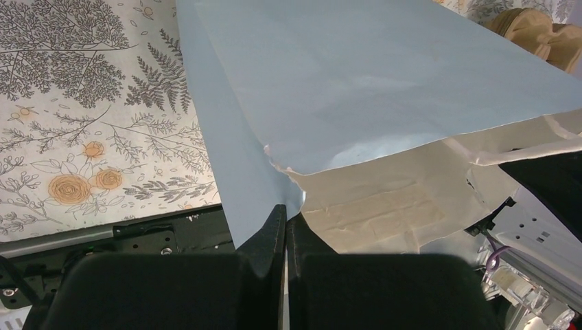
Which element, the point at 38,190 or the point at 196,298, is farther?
the point at 38,190

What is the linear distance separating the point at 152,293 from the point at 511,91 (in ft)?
0.64

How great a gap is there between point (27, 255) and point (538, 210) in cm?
68.3

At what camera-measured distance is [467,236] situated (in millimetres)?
758

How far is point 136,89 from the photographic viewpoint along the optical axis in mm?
323

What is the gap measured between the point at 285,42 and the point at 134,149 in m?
0.25

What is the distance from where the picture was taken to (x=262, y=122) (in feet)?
0.46

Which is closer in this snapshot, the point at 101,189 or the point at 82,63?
the point at 82,63

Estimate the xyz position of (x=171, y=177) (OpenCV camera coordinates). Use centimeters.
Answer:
(-15.7, 1.1, 38.0)

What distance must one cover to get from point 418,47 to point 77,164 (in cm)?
36.1

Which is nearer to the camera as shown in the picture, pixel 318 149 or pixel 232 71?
pixel 318 149

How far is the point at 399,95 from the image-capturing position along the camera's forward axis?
0.512ft

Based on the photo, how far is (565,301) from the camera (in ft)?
2.29

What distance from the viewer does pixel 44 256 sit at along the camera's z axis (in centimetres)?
35.3

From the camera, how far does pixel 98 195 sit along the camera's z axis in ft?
1.16

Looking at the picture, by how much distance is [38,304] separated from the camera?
0.874 feet

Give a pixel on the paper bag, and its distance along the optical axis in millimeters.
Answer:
(377, 69), 171 millimeters

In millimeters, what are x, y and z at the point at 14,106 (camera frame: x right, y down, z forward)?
(-272, -61, 287)
